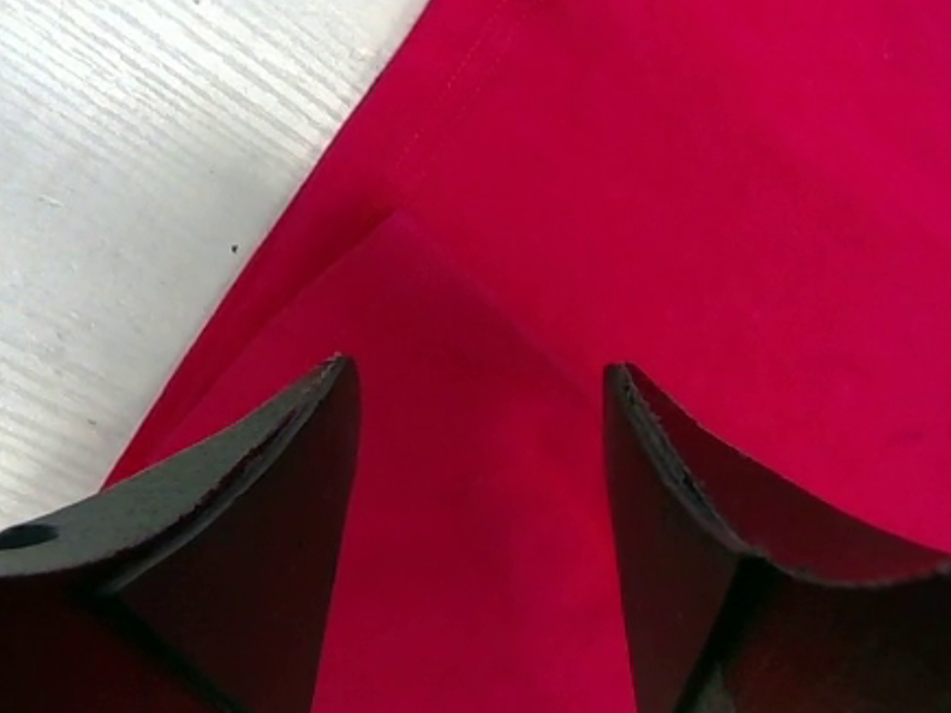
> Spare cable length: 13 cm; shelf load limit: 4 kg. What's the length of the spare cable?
13 cm
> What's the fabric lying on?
A pale, streaky surface
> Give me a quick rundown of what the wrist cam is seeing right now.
The view looks down at a smooth red cloth, with a folded-over part and a line of stitching near its edge. A pale, streaky surface shows at the upper left. Two dark gripper fingers come in from the bottom corners, apart from each other.
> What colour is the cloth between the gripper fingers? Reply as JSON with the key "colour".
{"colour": "red"}
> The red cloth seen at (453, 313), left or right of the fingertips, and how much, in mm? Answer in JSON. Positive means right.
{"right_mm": -10}
